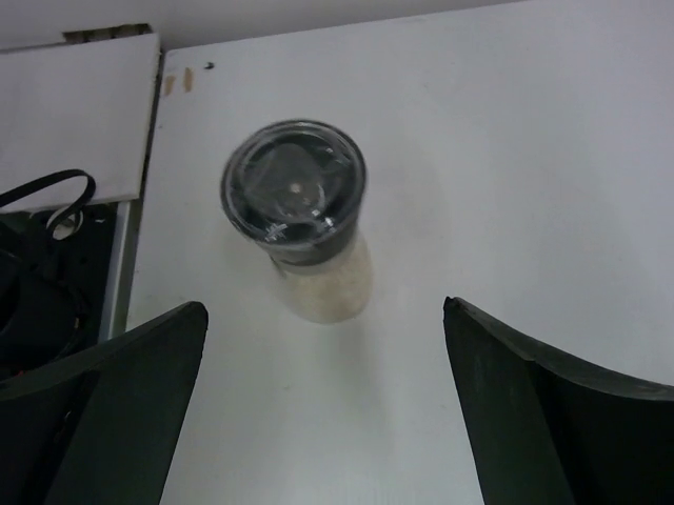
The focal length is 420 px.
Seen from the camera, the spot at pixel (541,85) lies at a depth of 0.338 meters.
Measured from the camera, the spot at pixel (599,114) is 0.320 meters away.
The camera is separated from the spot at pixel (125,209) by 0.330 meters.
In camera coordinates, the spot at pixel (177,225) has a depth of 0.321 meters.
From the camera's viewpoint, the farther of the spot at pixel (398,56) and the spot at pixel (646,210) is the spot at pixel (398,56).
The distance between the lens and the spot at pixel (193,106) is 0.370 meters.
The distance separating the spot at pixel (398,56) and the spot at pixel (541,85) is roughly 0.123 meters.
